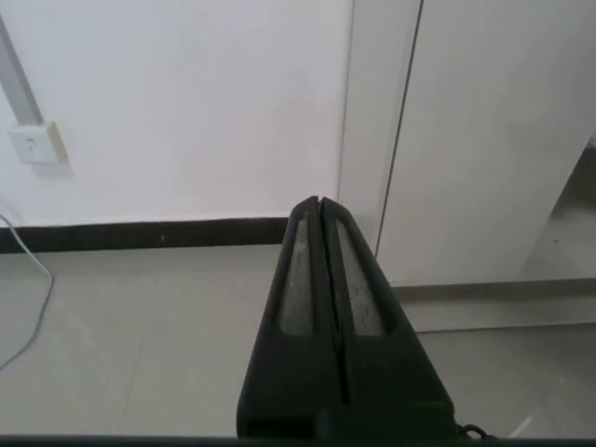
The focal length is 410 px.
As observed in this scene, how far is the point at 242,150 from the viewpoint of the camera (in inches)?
32.88

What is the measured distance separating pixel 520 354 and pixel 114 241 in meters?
0.892

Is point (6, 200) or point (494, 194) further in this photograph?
point (6, 200)

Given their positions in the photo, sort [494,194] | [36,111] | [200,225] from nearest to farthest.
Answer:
1. [494,194]
2. [36,111]
3. [200,225]

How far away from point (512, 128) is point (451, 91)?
11.0cm

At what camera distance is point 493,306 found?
84.6cm

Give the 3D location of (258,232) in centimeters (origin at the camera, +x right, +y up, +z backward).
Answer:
(-9.6, -2.3, -95.7)

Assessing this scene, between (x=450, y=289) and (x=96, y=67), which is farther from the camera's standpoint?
(x=450, y=289)

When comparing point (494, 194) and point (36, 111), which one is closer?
point (494, 194)

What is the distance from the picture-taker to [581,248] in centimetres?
78.5

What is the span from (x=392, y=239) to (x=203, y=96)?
0.436 m

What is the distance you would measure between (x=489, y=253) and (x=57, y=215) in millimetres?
873

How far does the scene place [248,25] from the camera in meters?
0.696

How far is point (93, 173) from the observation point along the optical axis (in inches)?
32.56

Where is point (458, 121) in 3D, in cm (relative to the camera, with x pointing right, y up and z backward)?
(20.1, 12.9, -51.9)

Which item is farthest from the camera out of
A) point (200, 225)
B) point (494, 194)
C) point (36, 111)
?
point (200, 225)

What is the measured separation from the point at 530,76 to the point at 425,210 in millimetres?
213

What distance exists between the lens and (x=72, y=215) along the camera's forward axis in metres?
0.880

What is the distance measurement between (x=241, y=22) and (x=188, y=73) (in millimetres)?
132

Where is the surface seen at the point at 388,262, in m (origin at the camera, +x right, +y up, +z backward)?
(0.143, -0.064, -0.663)

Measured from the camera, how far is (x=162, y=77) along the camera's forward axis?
28.82 inches

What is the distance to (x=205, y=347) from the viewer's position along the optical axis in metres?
0.768

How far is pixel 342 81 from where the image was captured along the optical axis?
0.765 metres
